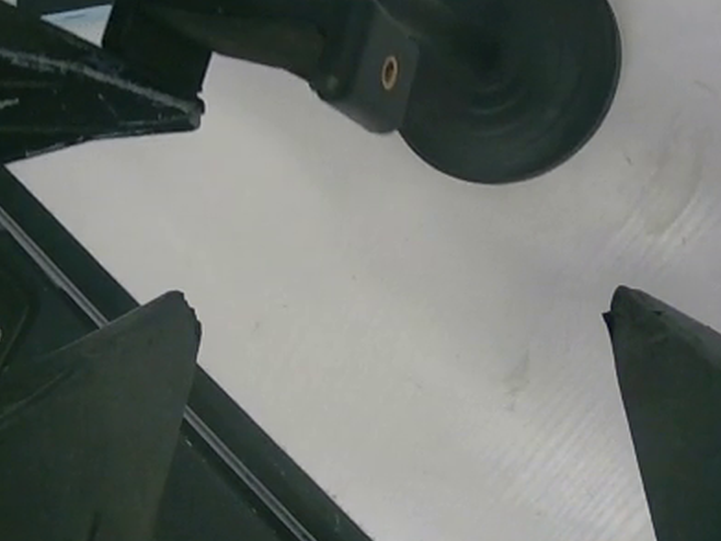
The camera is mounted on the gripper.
From where the picture was taken, the spot at column 91, row 346 is about 11.3 cm away.
Checking the spot at column 389, row 256 against the spot at column 92, row 322, the one with less depth is the spot at column 389, row 256.
Of the pair the spot at column 293, row 352 and the spot at column 78, row 315, the one farther out is the spot at column 78, row 315.
The range from the camera to the spot at column 418, row 392 is 35.5 cm.
